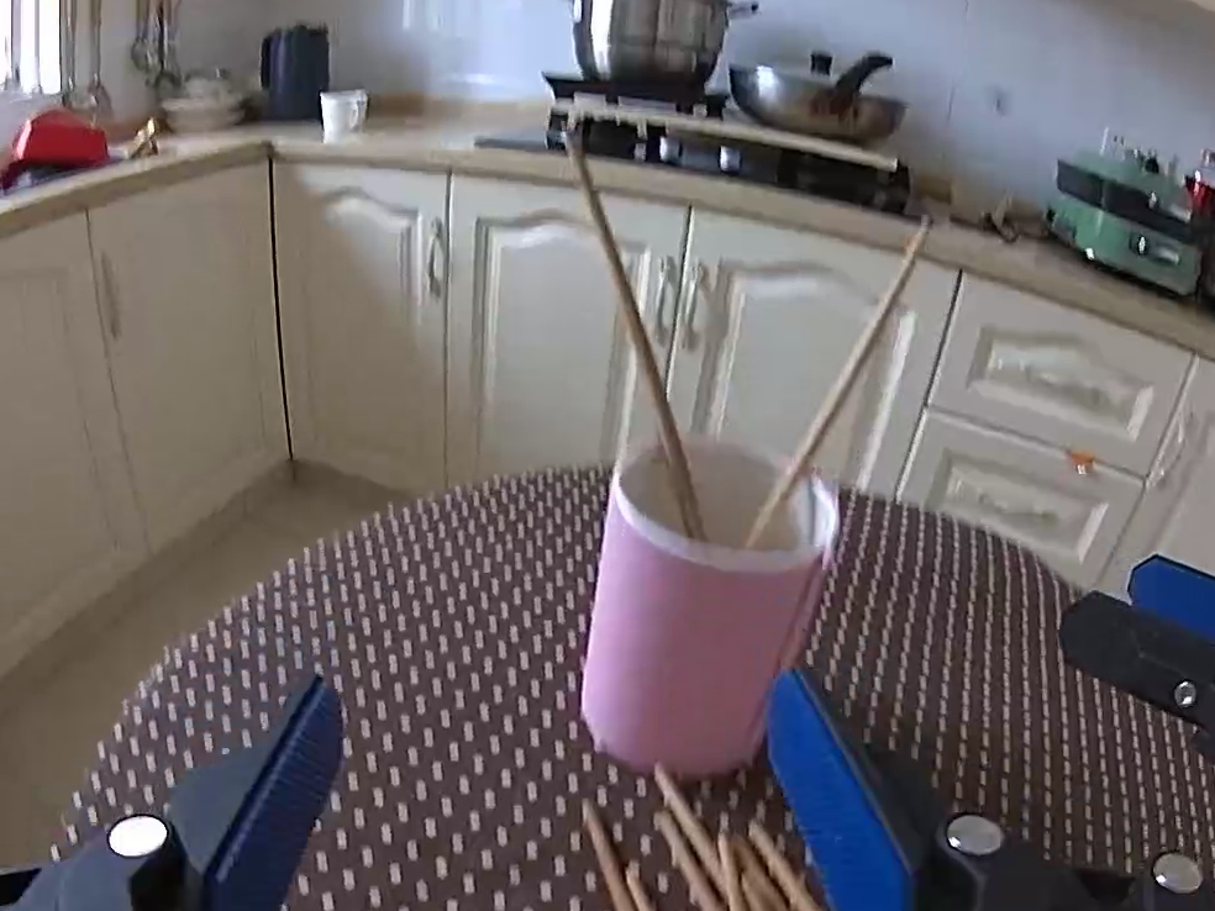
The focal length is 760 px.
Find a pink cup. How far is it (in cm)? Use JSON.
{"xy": [693, 633], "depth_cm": 24.3}
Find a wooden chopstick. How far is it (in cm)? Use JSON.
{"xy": [762, 522], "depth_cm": 27.7}
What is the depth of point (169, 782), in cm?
25.3
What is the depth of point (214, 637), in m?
0.326
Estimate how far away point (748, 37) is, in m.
1.337
